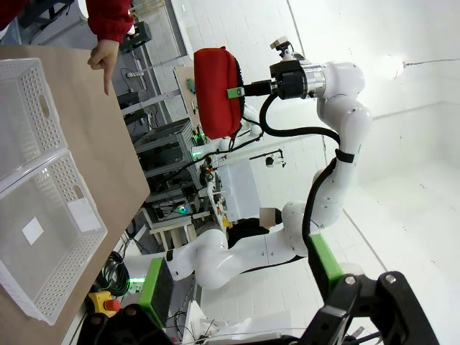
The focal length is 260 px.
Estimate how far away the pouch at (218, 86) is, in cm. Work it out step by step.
True span ≈ 20.8 cm
Edge pixels: (215, 47), (223, 138)
Span in pixels = √((223 - 215)² + (138 - 47)²) = 91 px
Depth = focal length × true span / span in pixels = 260 × 20.8 / 91 = 59.4 cm
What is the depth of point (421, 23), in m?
2.95
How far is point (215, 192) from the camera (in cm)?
279.4
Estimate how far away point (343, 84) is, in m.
0.57
